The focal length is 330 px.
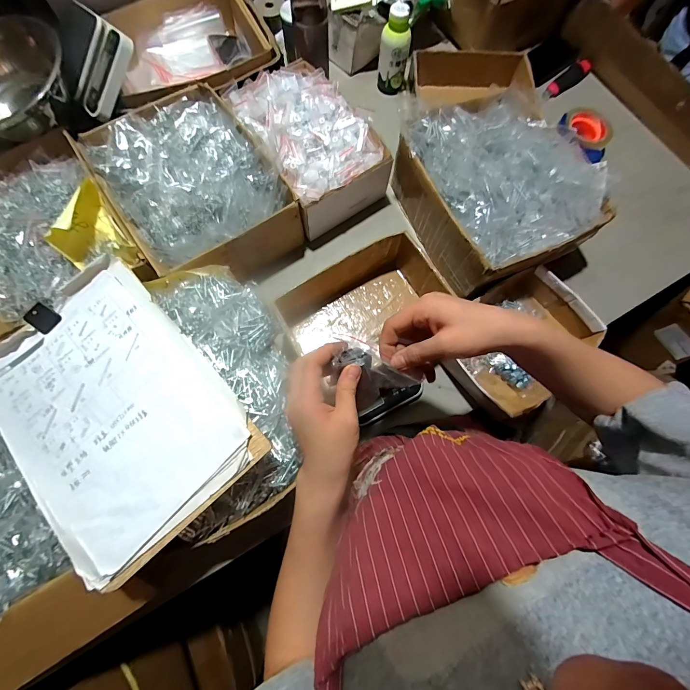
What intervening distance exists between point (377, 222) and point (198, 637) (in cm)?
105.0

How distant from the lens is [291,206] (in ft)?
1.765

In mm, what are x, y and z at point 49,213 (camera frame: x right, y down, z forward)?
(-486, -217, 539)

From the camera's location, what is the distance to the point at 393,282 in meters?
0.590

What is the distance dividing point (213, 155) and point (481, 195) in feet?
1.485

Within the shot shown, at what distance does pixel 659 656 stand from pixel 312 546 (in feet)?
0.855

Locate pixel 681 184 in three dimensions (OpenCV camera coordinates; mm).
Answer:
(734, -351, 713)

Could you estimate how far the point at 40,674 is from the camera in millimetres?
443

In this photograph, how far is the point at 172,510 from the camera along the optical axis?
1.141ft

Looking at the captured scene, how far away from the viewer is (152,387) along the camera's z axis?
380 mm

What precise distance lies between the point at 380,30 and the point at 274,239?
498mm

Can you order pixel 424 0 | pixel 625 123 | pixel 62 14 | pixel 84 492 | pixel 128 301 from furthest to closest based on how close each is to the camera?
pixel 625 123, pixel 424 0, pixel 62 14, pixel 128 301, pixel 84 492

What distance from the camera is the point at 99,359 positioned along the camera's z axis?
0.391 m

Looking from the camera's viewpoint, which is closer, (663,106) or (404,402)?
(404,402)

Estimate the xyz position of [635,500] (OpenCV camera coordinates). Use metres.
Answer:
(0.206, 0.110, 0.232)

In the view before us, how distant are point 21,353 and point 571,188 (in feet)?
2.655

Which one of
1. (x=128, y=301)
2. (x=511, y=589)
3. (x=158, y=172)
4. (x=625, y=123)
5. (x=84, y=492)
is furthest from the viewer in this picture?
(x=625, y=123)

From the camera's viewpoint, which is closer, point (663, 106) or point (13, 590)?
point (13, 590)

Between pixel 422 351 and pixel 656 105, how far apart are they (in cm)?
87.8

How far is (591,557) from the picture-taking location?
0.204 meters

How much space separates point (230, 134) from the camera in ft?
1.847

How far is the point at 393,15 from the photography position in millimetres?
619

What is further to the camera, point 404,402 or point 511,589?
point 404,402
